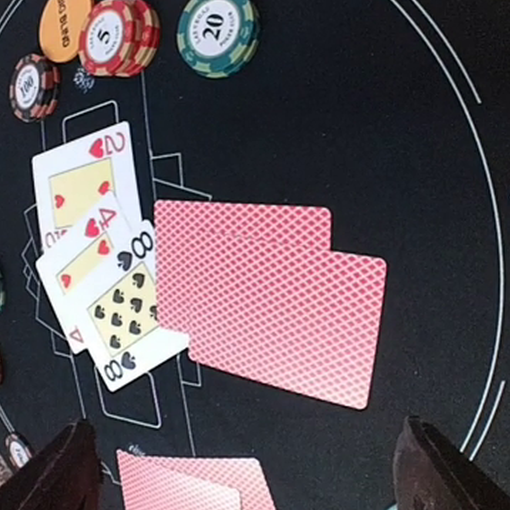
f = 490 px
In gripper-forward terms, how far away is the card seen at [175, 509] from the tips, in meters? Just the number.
0.079
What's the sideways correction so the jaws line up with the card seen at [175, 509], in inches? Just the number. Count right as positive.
-1.6
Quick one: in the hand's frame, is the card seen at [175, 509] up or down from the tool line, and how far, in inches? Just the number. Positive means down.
6.8
